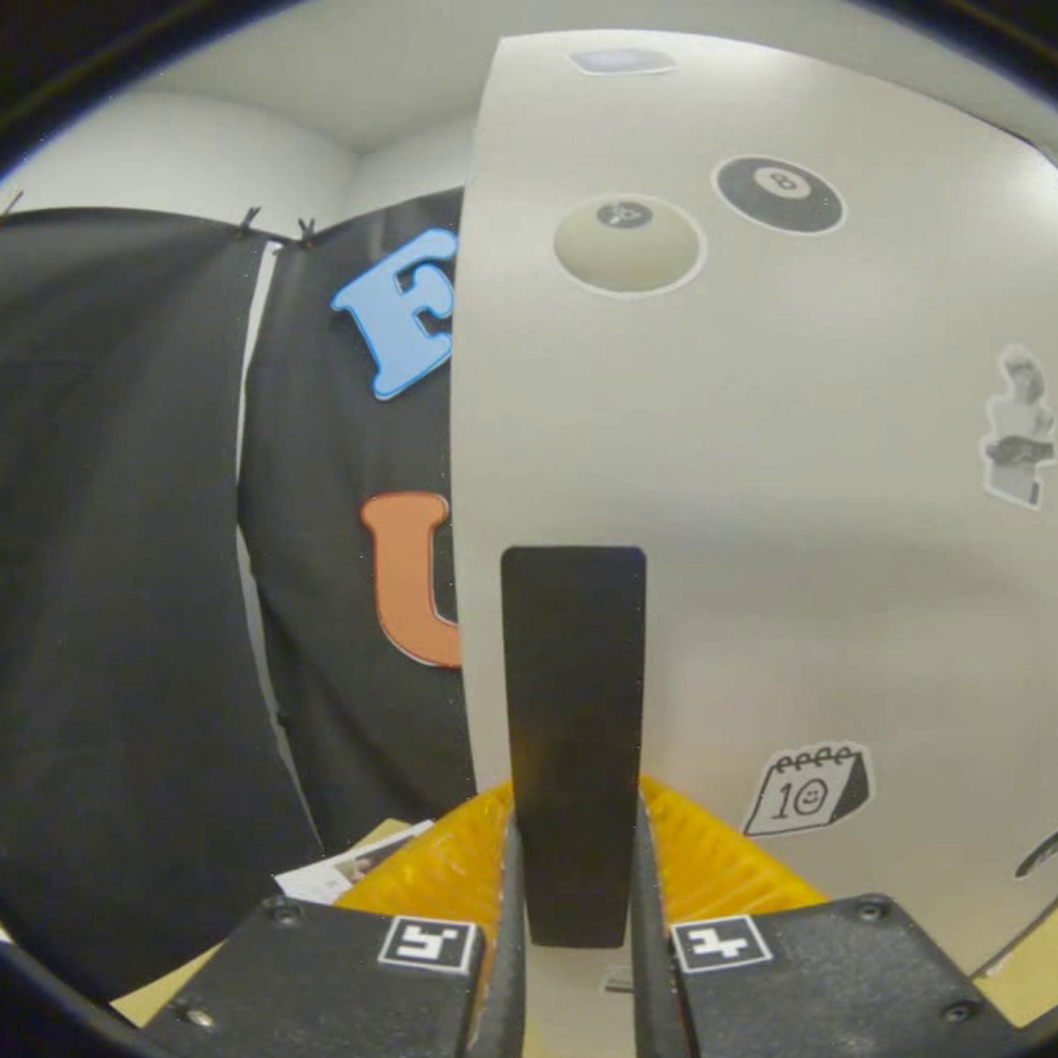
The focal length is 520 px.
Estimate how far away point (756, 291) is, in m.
0.14
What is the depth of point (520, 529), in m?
0.16
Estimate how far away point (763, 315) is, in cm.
13.8
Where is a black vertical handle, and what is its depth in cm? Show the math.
Pixel: (572, 588)
Endpoints: (510, 747), (640, 747)
Apparent size = 640 - 510 = 130 px
Actual size: about 3.1 cm
Depth = focal length * actual size / apparent size = 520 * 3.1 / 130 = 12.4 cm
